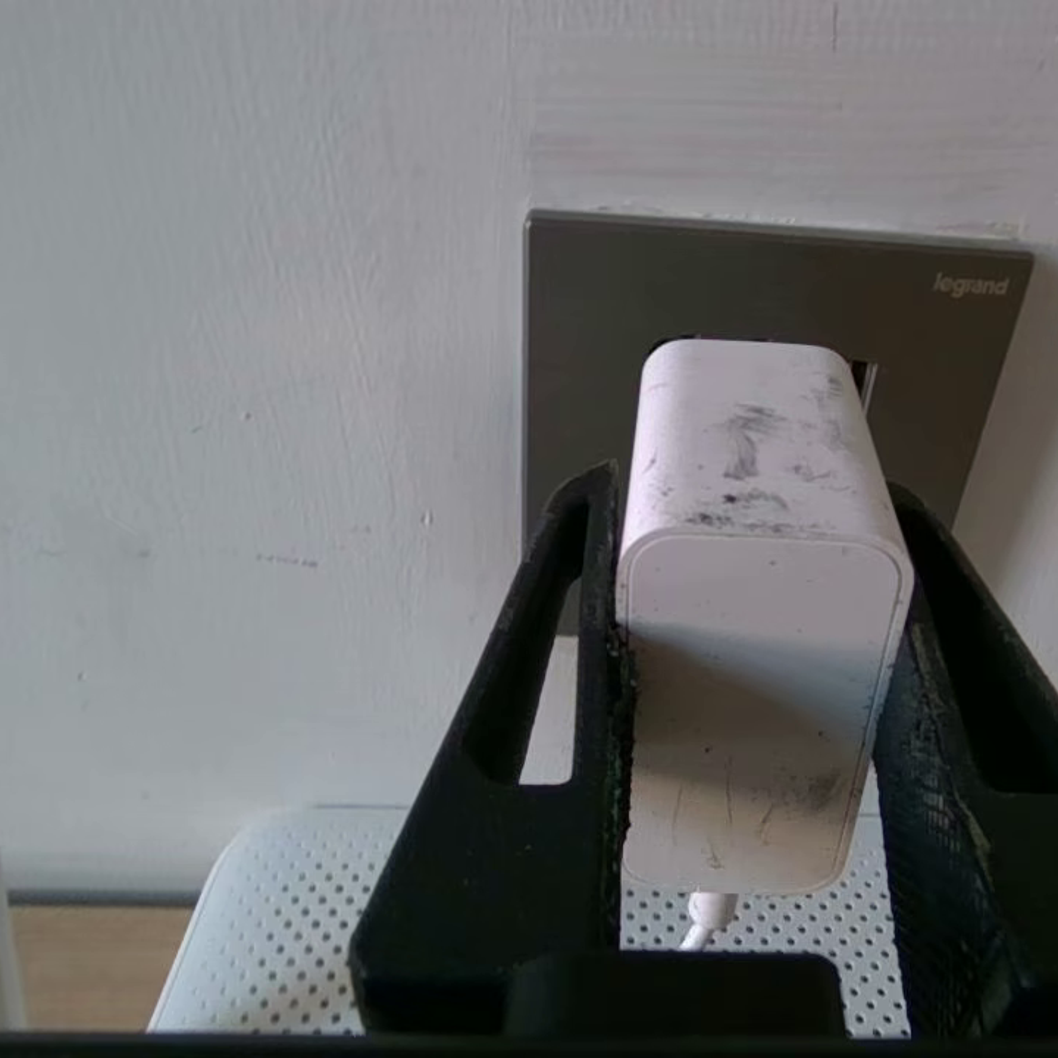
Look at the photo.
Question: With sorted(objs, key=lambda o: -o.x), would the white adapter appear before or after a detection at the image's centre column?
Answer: Before.

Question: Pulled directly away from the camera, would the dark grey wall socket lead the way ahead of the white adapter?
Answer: Yes.

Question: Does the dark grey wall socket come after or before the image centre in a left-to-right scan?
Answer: After.

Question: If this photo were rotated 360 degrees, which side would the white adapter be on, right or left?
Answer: Right.

